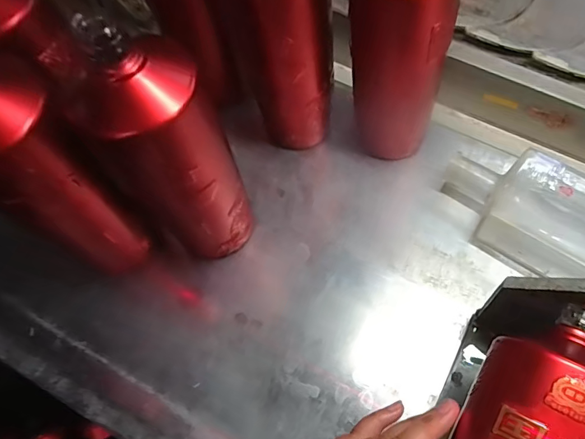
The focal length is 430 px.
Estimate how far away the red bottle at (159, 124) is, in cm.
33.2
